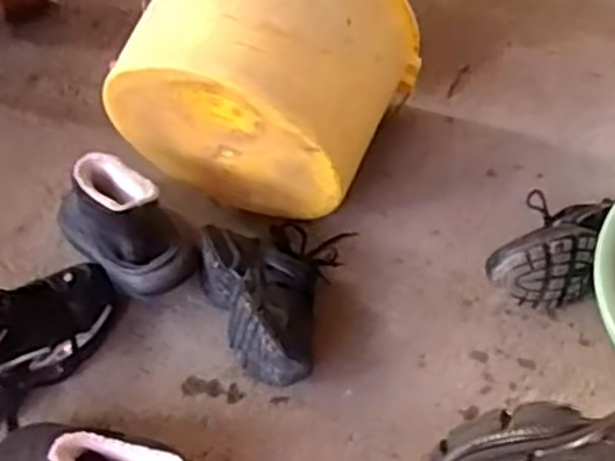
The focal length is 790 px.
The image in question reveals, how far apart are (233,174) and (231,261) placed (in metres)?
0.15

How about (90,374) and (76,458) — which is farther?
(90,374)

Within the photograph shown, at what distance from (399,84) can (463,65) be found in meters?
0.20

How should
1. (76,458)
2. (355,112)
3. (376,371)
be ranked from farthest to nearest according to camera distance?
1. (355,112)
2. (376,371)
3. (76,458)

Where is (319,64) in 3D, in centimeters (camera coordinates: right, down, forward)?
(1.8, -19.7, 97.7)

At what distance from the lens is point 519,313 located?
972 mm

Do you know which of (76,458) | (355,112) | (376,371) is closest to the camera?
(76,458)

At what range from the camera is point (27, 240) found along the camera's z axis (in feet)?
3.85

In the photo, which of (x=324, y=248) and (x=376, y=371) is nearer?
(x=376, y=371)

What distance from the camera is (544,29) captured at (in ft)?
4.42

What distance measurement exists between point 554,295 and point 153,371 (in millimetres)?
511

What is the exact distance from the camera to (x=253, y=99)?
0.95 meters

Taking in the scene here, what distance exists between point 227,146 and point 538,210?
0.42m

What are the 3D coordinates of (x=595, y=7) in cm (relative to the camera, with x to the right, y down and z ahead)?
(50.3, -38.8, 135.8)

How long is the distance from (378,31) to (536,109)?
32.8 centimetres

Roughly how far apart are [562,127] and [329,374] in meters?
0.56

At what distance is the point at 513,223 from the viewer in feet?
3.54

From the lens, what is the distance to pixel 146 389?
38.98 inches

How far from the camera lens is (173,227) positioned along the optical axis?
99.2cm

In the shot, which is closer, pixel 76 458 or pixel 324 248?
pixel 76 458

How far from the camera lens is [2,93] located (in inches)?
53.47

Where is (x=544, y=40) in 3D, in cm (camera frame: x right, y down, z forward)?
(40.6, -32.3, 133.1)

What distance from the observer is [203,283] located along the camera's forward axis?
3.382ft
